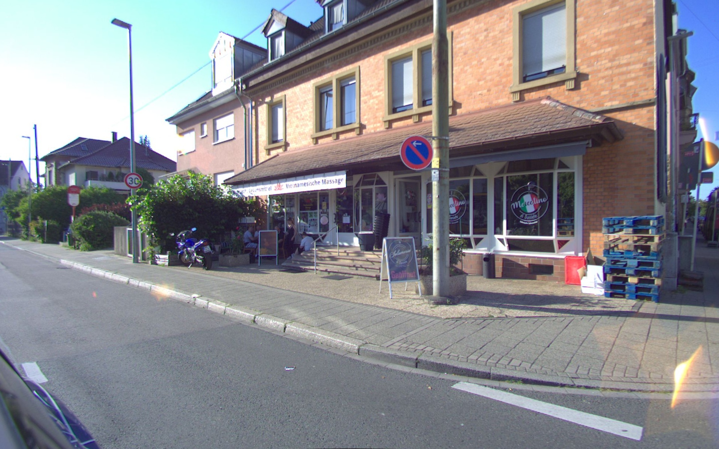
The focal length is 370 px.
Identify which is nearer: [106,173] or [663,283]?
[663,283]

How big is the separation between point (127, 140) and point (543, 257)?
163 ft

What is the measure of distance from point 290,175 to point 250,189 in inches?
98.5

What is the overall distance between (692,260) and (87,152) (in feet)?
173

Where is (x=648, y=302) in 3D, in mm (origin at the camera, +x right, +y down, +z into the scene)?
(4916, 1294, 6229)

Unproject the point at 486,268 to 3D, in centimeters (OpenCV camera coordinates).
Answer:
(328, 108, 926)

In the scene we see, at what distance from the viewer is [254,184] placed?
14.1 metres

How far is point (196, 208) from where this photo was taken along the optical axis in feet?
48.2

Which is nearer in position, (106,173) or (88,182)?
(88,182)

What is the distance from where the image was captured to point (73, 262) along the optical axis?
15045 mm

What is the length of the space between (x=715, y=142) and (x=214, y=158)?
18.7 meters

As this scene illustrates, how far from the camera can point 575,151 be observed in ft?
23.8

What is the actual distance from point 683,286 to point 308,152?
36.1 feet

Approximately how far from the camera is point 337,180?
442 inches

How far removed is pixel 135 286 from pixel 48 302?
2.43m

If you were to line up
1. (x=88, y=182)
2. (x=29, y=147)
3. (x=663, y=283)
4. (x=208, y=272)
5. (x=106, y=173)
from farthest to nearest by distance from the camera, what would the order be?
(x=106, y=173) > (x=88, y=182) > (x=29, y=147) > (x=208, y=272) > (x=663, y=283)

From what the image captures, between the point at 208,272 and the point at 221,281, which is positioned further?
the point at 208,272

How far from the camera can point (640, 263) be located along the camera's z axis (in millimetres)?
6601

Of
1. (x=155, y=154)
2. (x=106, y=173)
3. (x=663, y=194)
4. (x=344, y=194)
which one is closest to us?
(x=663, y=194)

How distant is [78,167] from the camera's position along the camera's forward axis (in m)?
38.2

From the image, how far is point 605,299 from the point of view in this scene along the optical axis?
6.66m

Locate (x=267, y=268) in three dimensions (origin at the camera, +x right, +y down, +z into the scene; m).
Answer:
(-2.78, 1.42, 12.05)

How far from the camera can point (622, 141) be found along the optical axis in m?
7.77
